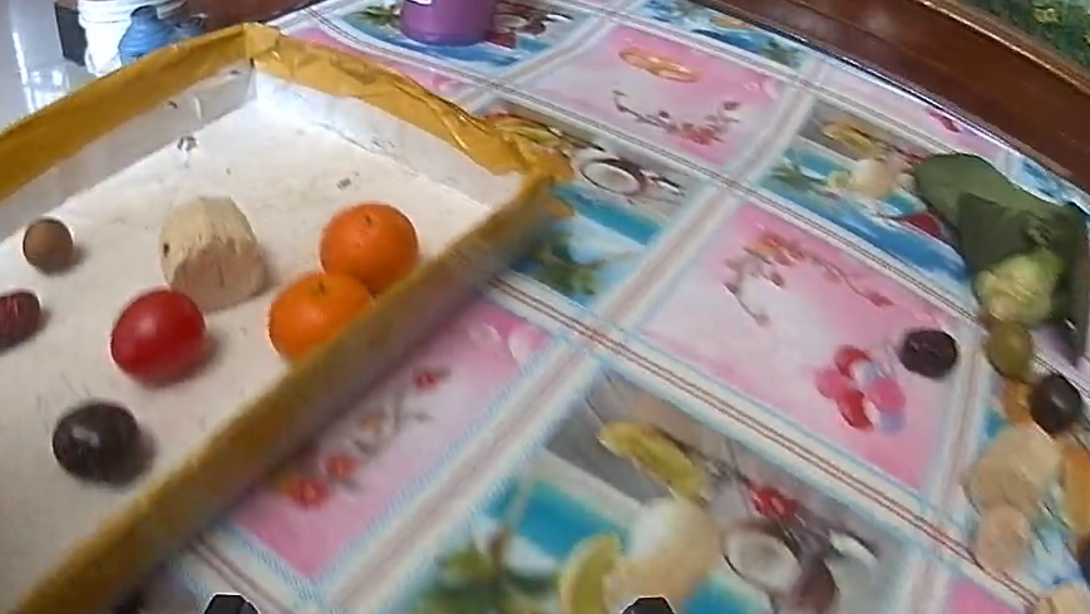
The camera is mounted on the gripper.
Would the beige chunk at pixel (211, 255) be narrow enough to fit between fingers spread 2 centimetres apart?
Answer: No
How far should the beige chunk at pixel (211, 255) move left/right, up/down and forward/back, in the camera's frame, to reach where the orange at pixel (322, 301) is? In cm, please. Roughly is fine.
Answer: 4 centimetres right, 2 centimetres down, 2 centimetres back
